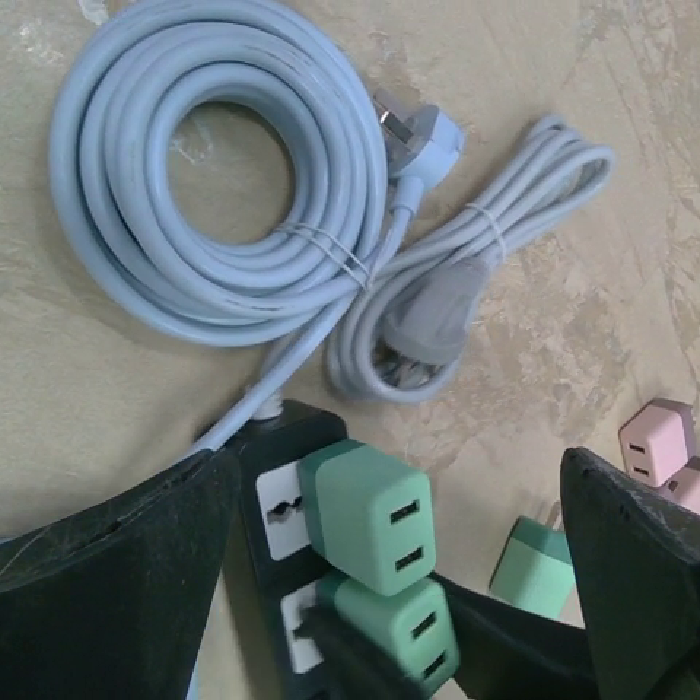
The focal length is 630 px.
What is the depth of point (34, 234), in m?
0.198
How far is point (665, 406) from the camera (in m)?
0.409
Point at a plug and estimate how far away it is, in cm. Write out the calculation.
Position in the image: (366, 492)
Opposite edges: (360, 443), (377, 591)
Apparent span = √((377 − 360)² + (591 − 443)²) = 149 px
Actual span ≈ 5.1 cm
Depth = focal length × actual span ÷ apparent span = 630 × 5.1 ÷ 149 = 21.6 cm
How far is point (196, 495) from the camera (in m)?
0.121
